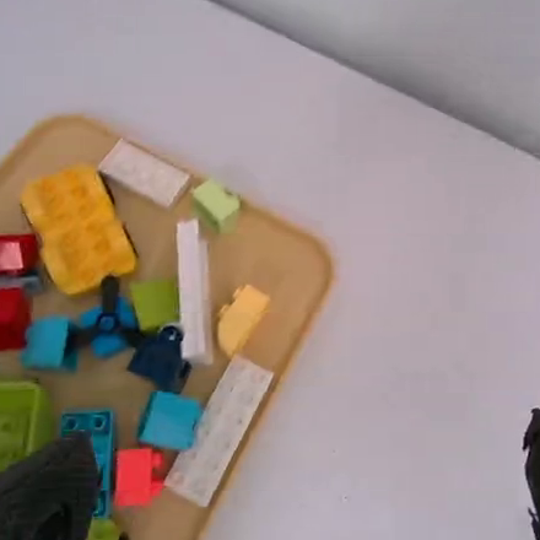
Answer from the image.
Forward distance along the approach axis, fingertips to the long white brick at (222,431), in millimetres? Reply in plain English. The approach depth from the fingertips to the long white brick at (222,431) is about 173mm.
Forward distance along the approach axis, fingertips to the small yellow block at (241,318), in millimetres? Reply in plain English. The approach depth from the fingertips to the small yellow block at (241,318) is about 212mm.
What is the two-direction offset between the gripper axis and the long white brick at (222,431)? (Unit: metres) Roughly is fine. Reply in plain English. The sideways and vertical offset from the gripper's axis to the long white brick at (222,431) is 0.06m to the left and 0.16m down.
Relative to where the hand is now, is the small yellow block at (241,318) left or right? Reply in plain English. To grasp the small yellow block at (241,318), the jaws have to slide left.
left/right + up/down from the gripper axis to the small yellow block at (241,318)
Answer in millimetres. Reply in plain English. The in-plane displacement from the gripper axis to the small yellow block at (241,318) amounts to 48mm to the left and 97mm down.
